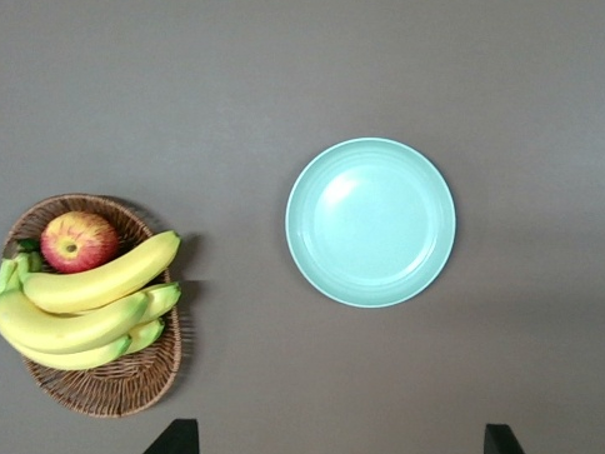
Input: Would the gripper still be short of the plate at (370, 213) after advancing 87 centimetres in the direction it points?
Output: No.
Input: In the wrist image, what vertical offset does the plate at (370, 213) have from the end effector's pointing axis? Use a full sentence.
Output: In the wrist view, the vertical jog that puts the tool tip in line with the plate at (370, 213) is 9.1 centimetres up.
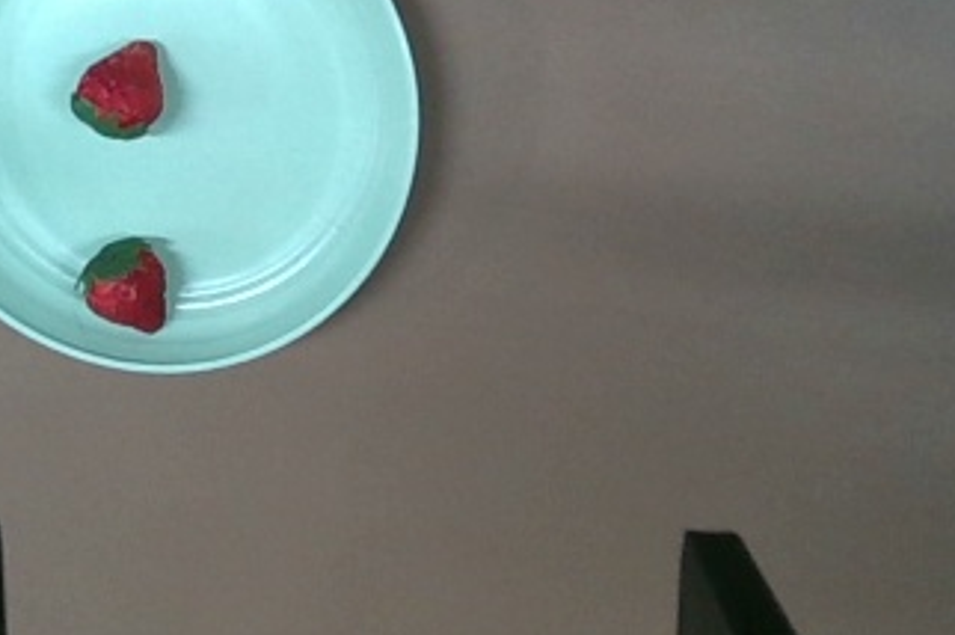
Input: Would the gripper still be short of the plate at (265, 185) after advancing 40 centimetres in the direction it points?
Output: No.
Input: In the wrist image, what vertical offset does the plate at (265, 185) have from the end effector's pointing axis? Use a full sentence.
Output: In the wrist view, the vertical jog that puts the tool tip in line with the plate at (265, 185) is 2.9 centimetres up.
